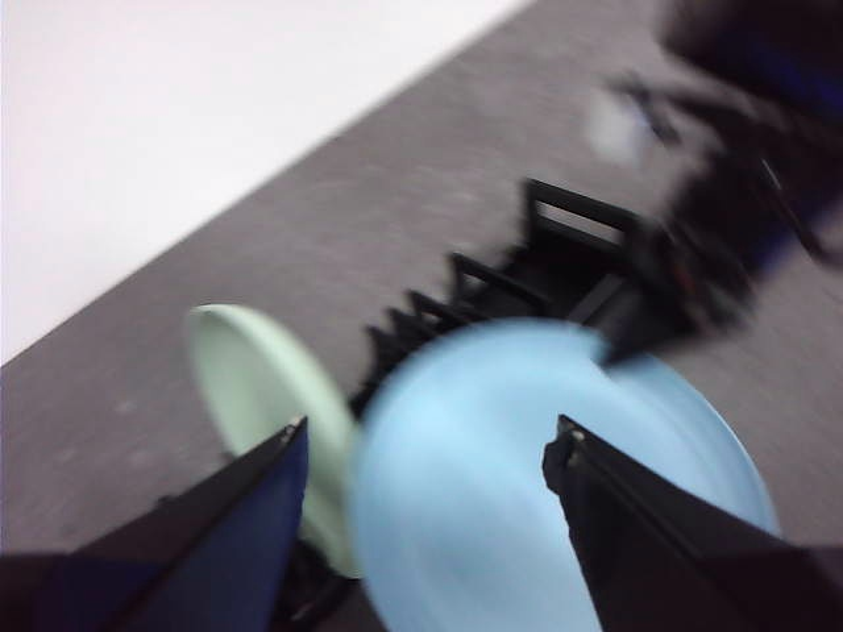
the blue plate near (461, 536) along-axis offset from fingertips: 8.3 cm.
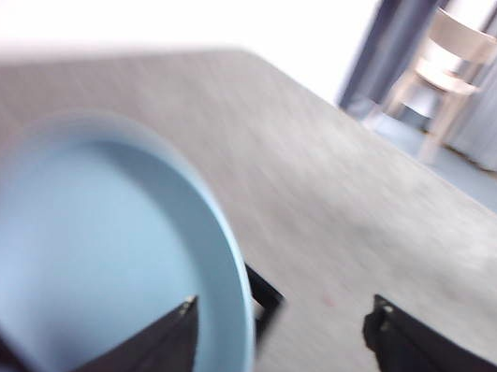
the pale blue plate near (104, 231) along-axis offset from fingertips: 14.5 cm.
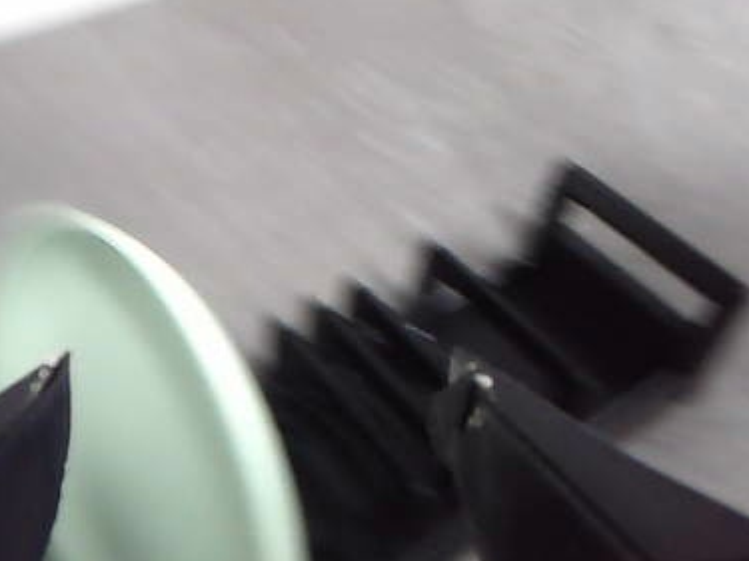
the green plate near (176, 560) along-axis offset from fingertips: 15.8 cm.
